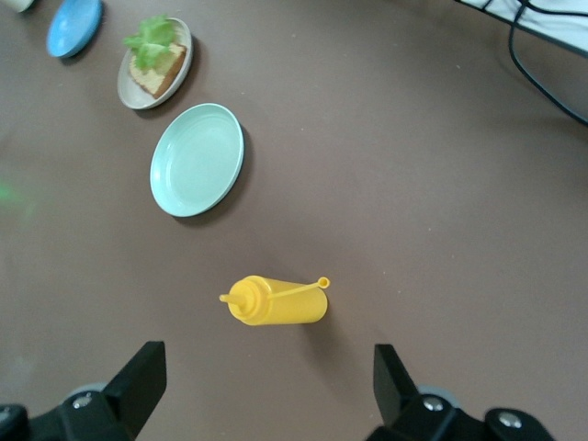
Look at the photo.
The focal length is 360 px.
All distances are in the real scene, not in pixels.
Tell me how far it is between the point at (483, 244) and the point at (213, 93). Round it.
Close to 20 inches.

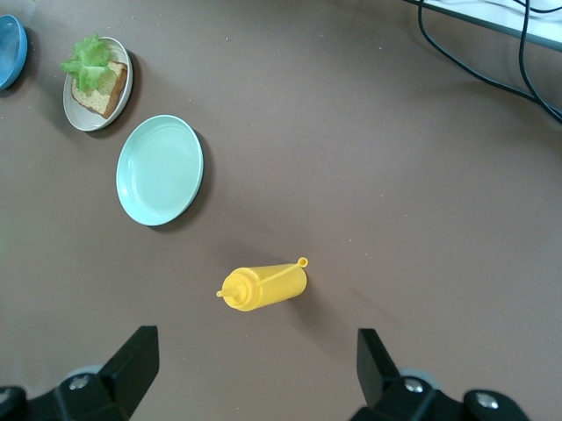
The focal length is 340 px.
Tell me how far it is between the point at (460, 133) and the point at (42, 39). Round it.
Close to 38 inches.

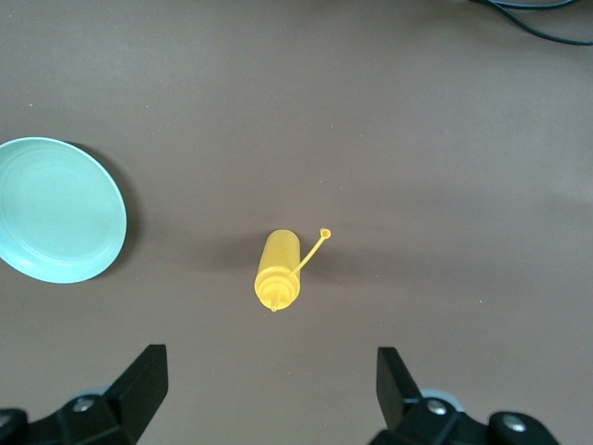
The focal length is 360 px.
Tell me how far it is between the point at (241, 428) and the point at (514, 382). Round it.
Close to 18 inches.

